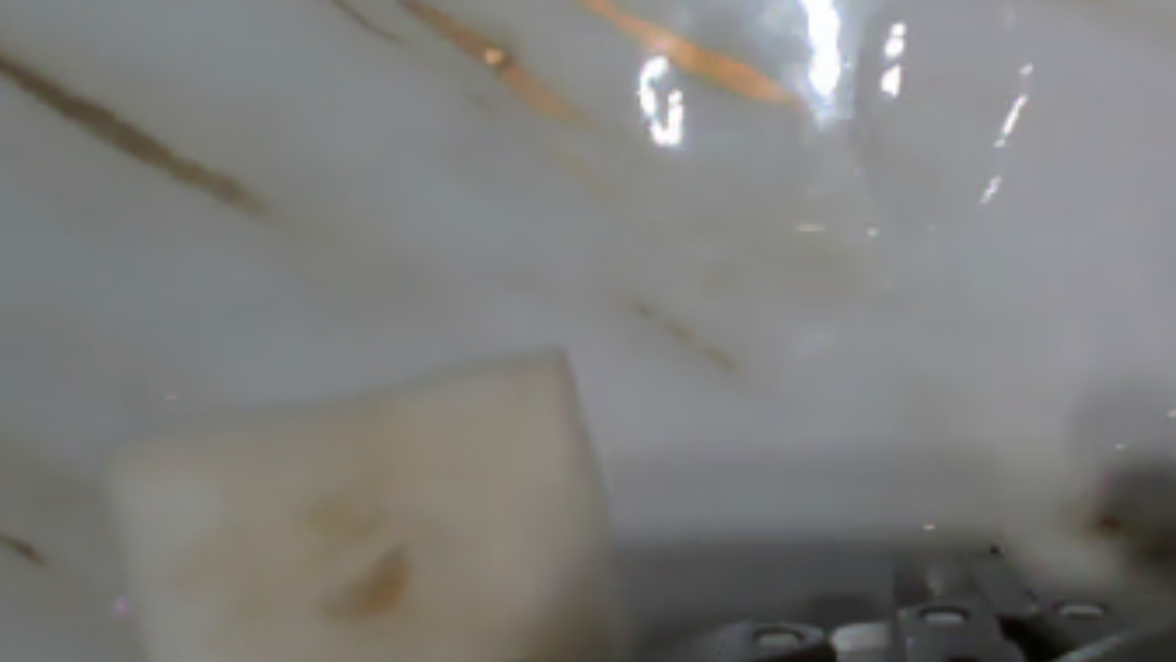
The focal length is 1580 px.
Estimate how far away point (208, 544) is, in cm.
33.0
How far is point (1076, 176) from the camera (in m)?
0.36
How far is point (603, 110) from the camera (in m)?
0.36
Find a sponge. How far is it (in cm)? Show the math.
Pixel: (369, 544)
Opposite edges: (136, 606), (602, 508)
Size in the image = sqrt((602 - 136)**2 + (606 - 508)**2) = 476 px
True size ~ 9.9 cm
Depth = focal length * true size / size in the image = 1580 * 9.9 / 476 = 32.9 cm
